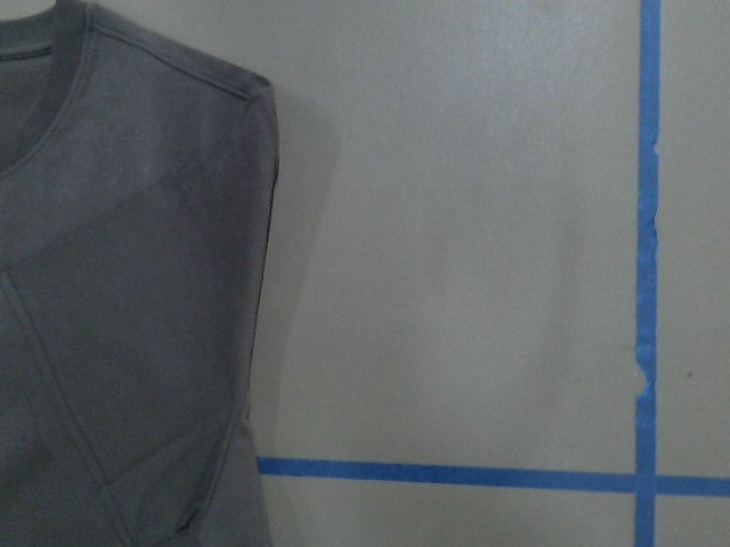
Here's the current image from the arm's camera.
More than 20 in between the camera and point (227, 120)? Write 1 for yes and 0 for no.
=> 0
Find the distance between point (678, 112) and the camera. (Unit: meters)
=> approx. 0.268 m
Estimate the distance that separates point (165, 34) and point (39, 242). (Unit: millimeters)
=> approx. 137 mm
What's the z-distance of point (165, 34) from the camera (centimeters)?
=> approx. 29.7 cm
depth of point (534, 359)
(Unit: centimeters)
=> approx. 27.2 cm
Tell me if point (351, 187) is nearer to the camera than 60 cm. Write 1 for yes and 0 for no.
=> 1
